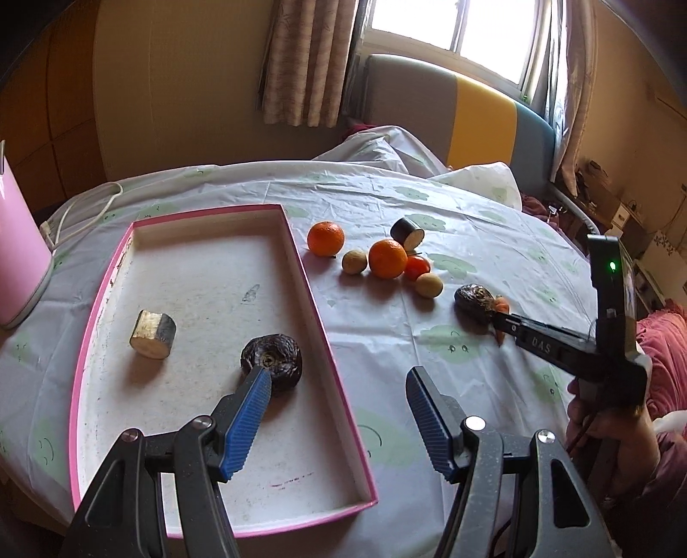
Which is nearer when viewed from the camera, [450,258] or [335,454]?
[335,454]

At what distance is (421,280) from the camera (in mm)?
254

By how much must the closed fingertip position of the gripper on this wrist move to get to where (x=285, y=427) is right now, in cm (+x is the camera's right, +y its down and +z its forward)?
(-3.4, 4.8, 2.5)

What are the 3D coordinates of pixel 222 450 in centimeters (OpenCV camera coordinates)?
(-3.5, 4.5, 6.4)

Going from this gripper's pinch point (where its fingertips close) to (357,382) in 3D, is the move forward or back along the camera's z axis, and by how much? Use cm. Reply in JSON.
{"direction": "forward", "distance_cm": 5.8}

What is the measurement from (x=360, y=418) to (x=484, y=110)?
4.325 ft

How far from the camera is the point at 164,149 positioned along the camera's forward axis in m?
1.01

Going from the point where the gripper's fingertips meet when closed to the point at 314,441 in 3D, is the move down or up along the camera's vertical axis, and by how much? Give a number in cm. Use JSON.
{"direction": "down", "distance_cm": 5.6}

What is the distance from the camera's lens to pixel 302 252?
28.3cm

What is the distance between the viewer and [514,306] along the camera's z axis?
0.910ft

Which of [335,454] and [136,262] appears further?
[136,262]

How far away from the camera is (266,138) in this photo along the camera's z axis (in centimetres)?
105.3

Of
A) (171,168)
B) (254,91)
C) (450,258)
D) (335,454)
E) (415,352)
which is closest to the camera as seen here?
(335,454)

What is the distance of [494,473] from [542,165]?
1658 mm

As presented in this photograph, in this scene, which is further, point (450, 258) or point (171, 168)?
point (171, 168)

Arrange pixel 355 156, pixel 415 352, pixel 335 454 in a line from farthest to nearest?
1. pixel 355 156
2. pixel 415 352
3. pixel 335 454

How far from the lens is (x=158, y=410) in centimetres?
14.1

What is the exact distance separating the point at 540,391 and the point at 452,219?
0.998ft

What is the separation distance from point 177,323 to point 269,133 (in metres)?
1.18

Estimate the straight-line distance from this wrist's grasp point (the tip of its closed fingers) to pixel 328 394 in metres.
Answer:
0.05

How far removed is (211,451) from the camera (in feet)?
0.21

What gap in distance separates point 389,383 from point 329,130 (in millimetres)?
1175

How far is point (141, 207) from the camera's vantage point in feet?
0.99

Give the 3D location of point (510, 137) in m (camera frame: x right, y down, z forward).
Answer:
(0.847, -0.798, 0.905)

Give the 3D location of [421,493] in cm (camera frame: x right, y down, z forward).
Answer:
(5.6, 12.9, 13.4)

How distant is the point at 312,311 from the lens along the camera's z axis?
0.643ft

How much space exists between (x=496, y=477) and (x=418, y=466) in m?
0.12
